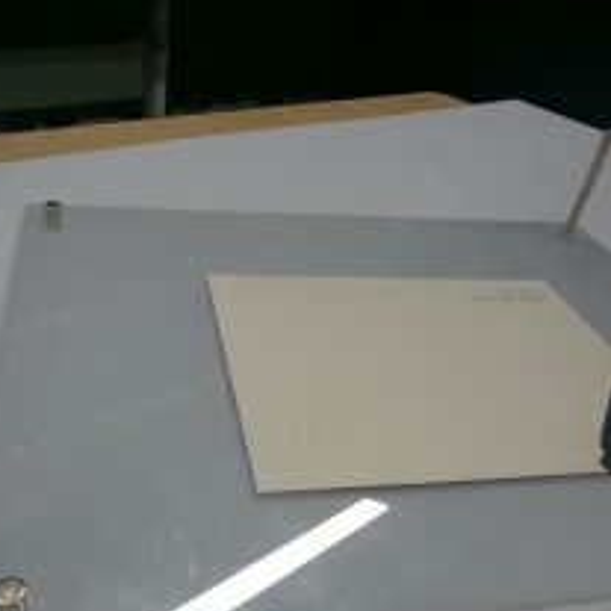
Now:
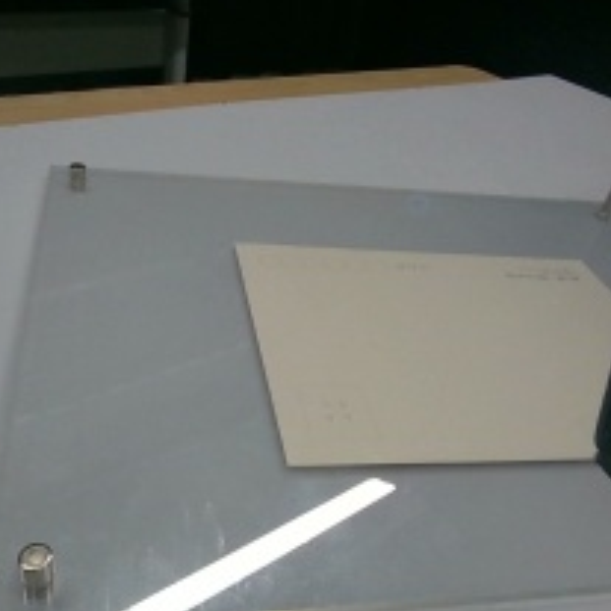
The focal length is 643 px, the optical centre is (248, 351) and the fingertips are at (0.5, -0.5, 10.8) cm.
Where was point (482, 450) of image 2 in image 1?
[459, 469]
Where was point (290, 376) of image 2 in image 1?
[261, 404]
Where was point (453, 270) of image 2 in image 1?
[421, 294]
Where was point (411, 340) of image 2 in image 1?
[382, 365]
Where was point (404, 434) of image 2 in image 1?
[377, 457]
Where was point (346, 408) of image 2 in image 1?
[318, 434]
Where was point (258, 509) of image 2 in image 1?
[228, 535]
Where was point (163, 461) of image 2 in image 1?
[136, 492]
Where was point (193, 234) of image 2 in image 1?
[166, 267]
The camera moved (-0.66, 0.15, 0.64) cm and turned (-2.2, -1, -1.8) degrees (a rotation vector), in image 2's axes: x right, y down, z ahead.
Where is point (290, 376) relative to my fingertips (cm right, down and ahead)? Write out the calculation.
Same point in image 1: (261, 404)
Lens distortion: small
Corrected for the turn = (261, 404) rotated by (2.2, 1, 1.8) degrees = (271, 380)
Disparity in x = 271 - 290 = -19 px
Pixels from centre = 271 - 248 = 23 px
Depth = (focal length × move right - pixels from centre × move ahead) / disparity = (643 × (-0.66) - 23 × 0.64) / (-19) = (-424.38 - 14.72) / (-19) = -439.1 / (-19) = 23.1 cm
Right of the camera = (x - centre x) × depth / focal length = (290 - 248) × 23.1 / 643 = 1.5 cm
Down from the camera = (y - centre y) × depth / focal length = (376 - 351) × 23.1 / 643 = 0.9 cm
From the fingertips = (right, down, depth) - fingertips = (1.5, 0.9, 23.1) - (0.5, -0.5, 10.8) = (1.0, 1.4, 12.3) cm
Between the fingers? no
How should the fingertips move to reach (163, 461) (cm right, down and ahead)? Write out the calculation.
Same point in image 1: (136, 492)
Lens distortion: small
Corrected for the turn = (136, 492) rotated by (2.2, 1, 1.8) degrees = (144, 463)
Disparity in x = 144 - 163 = -19 px
Pixels from centre = 144 - 248 = -104 px
Depth = (focal length × move right - pixels from centre × move ahead) / disparity = (643 × (-0.66) - (-104) × 0.64) / (-19) = (-424.38 - (-66.56)) / (-19) = -357.82 / (-19) = 18.8 cm
Right of the camera = (x - centre x) × depth / focal length = (163 - 248) × 18.8 / 643 = -2.5 cm
Down from the camera = (y - centre y) × depth / focal length = (461 - 351) × 18.8 / 643 = 3.2 cm
From the fingertips = (right, down, depth) - fingertips = (-2.5, 3.2, 18.8) - (0.5, -0.5, 10.8) = (-3.0, 3.7, 8.0) cm
Between the fingers? no
